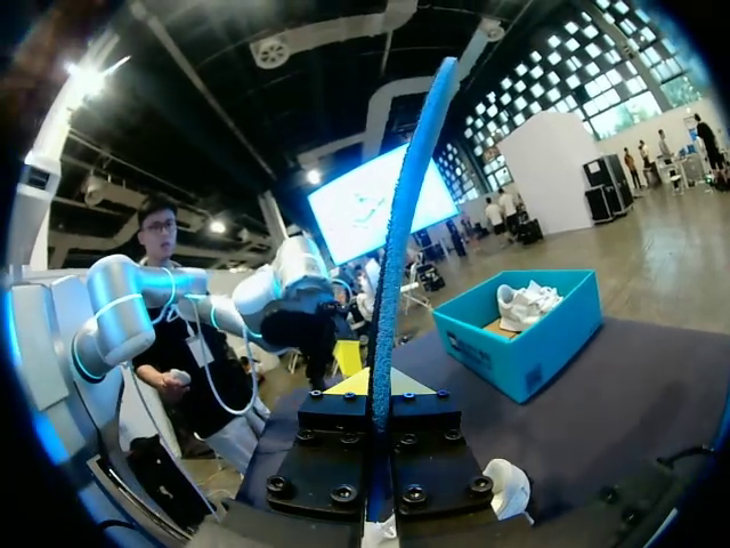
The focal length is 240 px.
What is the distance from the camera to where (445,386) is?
0.53 meters

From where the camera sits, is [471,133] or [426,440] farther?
[471,133]

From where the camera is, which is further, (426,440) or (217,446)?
(217,446)

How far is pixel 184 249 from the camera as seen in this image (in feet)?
14.88

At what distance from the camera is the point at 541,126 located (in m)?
3.65

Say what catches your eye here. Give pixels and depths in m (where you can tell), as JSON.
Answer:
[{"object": "grey shoe", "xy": [527, 303], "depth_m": 0.514}, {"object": "white shoe", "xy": [502, 485]}, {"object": "insole", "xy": [405, 227], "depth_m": 0.071}]

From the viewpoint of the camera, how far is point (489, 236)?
6.02 m

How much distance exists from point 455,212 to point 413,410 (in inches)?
66.72

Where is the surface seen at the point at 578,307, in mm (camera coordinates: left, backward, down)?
(-397, -359, 54)

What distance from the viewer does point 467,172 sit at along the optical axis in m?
6.16

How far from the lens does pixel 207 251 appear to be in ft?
17.13

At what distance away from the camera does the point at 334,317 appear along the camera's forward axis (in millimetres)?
297

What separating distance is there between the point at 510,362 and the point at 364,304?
2722 mm

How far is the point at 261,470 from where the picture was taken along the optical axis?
39.5 centimetres

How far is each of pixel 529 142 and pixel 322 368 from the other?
620.8 centimetres

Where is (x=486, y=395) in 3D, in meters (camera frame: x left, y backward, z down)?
(-0.218, -0.423, 0.238)

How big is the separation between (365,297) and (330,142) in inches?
172.70

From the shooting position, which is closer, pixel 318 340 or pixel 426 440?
pixel 426 440
